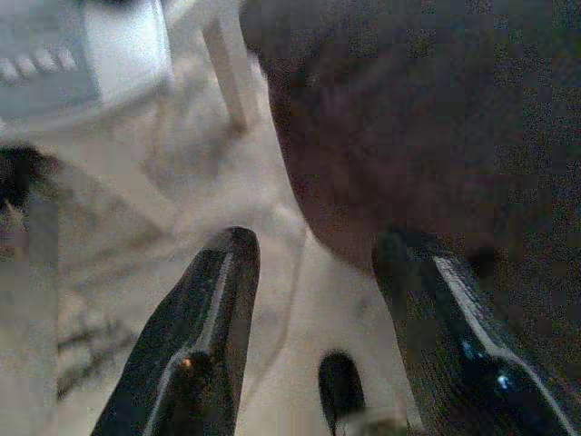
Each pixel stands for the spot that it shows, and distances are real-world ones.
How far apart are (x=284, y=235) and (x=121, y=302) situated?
341 millimetres

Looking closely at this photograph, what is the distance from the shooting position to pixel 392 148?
18.8cm

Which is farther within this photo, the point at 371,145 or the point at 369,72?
the point at 371,145

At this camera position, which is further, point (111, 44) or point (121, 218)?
point (121, 218)

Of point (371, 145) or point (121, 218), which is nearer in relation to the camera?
point (371, 145)

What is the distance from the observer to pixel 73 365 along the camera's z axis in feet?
2.21

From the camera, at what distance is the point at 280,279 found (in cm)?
69.7

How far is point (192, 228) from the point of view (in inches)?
29.17

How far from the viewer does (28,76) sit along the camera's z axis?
35.5 cm

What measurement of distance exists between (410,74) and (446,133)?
32 mm

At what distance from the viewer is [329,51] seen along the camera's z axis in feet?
0.55

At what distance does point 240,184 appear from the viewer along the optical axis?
2.508ft

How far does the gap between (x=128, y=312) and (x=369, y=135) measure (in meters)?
0.66

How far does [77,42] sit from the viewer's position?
1.202ft

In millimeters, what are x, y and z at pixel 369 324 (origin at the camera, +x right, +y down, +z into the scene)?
(136, 194, 664)

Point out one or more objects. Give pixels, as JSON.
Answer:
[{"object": "floor", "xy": [136, 235]}]

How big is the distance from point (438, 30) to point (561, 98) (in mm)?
57

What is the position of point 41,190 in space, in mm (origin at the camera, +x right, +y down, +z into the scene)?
(-576, -61, 836)
